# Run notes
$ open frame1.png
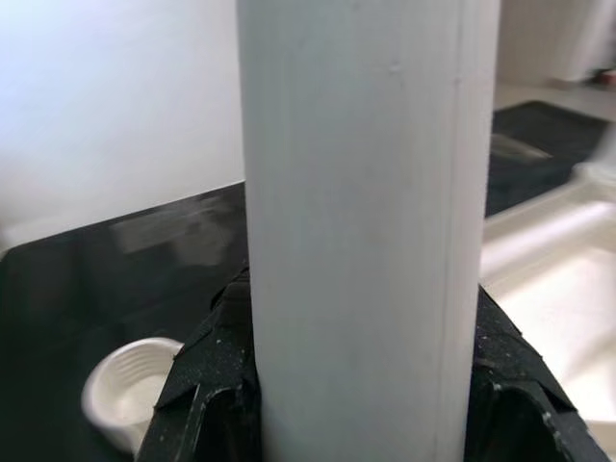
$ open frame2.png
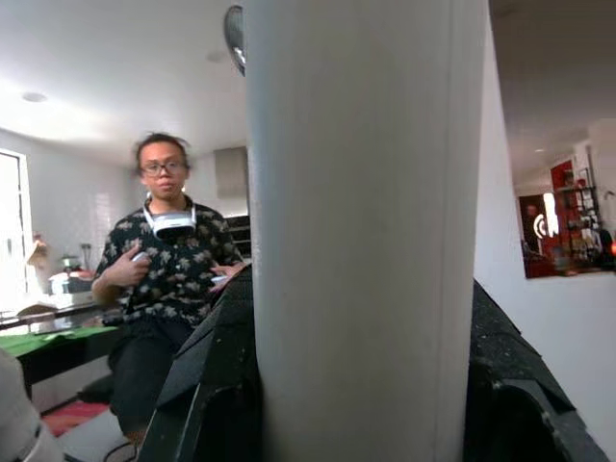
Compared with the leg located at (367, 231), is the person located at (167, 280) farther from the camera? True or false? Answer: true
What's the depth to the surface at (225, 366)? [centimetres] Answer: about 6.0 centimeters
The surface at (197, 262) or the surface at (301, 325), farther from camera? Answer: the surface at (197, 262)
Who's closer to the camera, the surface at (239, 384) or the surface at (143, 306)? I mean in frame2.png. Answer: the surface at (239, 384)
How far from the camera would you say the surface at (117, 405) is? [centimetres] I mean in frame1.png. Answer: about 23.5 centimeters
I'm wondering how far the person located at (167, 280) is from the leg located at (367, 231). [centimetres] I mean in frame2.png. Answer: about 136.8 centimeters
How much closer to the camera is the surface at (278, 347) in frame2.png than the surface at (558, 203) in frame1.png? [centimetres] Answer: 32.9 centimeters
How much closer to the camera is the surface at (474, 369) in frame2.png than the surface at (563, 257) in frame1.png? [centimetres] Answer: 28.4 centimeters
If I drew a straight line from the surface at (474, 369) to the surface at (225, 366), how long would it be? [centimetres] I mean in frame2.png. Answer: about 3.9 centimeters
